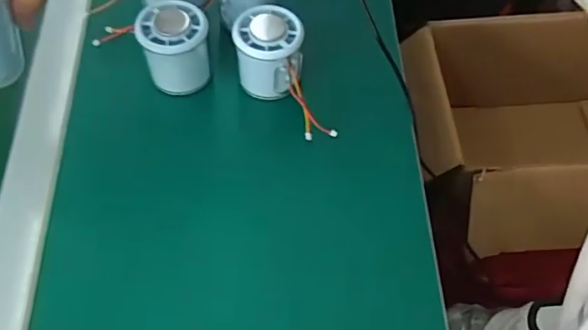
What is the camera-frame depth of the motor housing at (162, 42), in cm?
44.6
